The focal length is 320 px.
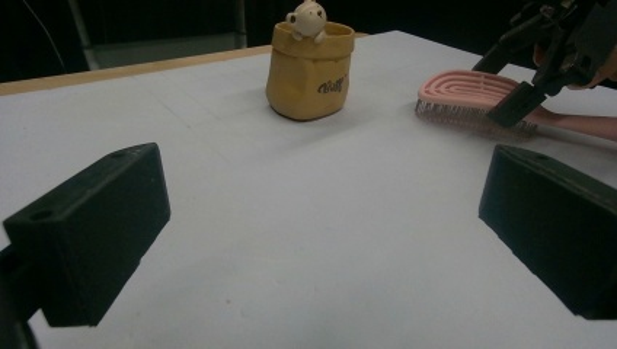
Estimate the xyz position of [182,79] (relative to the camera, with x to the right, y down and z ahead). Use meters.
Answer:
(-0.151, -0.115, 0.377)

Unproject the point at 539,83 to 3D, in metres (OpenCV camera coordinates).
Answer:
(0.181, -0.072, 0.246)

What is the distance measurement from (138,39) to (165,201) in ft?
5.802

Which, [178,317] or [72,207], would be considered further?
[178,317]

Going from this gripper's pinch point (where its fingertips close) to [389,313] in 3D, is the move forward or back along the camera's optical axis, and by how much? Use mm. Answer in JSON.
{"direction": "forward", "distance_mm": 46}

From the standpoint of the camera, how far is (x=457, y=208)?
0.221m

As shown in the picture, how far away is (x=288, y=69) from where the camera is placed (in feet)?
0.944

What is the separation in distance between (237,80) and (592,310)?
15.07 inches

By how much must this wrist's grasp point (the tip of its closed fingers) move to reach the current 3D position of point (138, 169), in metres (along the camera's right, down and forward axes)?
(-0.044, 0.003, -0.034)

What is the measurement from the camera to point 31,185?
0.683 ft

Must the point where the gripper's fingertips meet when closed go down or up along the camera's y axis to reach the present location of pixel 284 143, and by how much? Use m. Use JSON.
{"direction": "up", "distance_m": 0.023}

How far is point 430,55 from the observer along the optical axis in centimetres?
54.1

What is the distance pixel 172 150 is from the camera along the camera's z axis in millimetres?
255

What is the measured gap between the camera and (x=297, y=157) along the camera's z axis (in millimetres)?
259

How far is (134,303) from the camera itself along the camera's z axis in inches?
5.86

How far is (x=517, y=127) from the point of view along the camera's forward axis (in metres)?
0.331

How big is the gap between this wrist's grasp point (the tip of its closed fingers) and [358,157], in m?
0.162

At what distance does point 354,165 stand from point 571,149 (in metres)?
0.227

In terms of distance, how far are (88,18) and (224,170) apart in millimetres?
1577

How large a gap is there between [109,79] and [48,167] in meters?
0.192

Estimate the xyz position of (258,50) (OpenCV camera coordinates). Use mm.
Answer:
(-82, -203, 512)

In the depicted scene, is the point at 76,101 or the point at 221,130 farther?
the point at 76,101

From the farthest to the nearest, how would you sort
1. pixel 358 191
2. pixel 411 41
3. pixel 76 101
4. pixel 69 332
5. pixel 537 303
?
pixel 411 41 → pixel 76 101 → pixel 358 191 → pixel 537 303 → pixel 69 332

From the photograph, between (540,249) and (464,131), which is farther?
(464,131)

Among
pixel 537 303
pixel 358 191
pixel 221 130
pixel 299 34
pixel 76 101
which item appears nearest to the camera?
pixel 537 303

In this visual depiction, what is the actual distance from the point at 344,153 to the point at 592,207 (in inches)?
8.31

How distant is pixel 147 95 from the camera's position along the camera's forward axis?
0.335 metres
